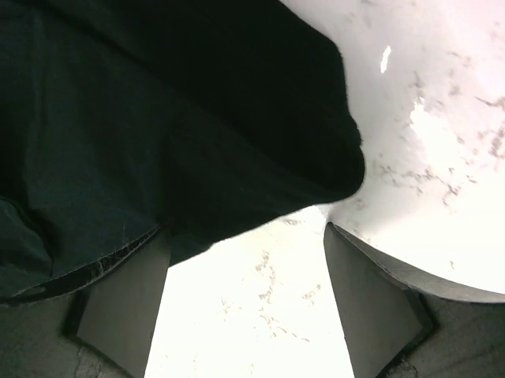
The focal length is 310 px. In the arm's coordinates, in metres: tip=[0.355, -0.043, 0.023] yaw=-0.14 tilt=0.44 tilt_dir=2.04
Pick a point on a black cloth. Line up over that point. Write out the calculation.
Black cloth: at (192, 117)
Spot straight below the gripper: (251, 223)
Offset right in the picture ≈ -0.025 m
Offset up in the picture ≈ 0.054 m
Picture right, in the arm's axes = (cos(yaw), sin(yaw)) = (cos(-0.14), sin(-0.14)) = (0.990, -0.140)
Picture up, in the arm's axes = (-sin(yaw), cos(yaw)) = (0.140, 0.990)
Move = offset right · picture right + offset up · picture up = -0.025 · (0.990, -0.140) + 0.054 · (0.140, 0.990) = (-0.017, 0.057) m
Goal = tip + move = (0.355, -0.043) + (-0.017, 0.057) = (0.338, 0.014) m
Distance to move = √((-0.017)² + 0.057²) = 0.059 m
Lined up to begin with (within 0.02 m)? 0.059 ≥ 0.02, so no
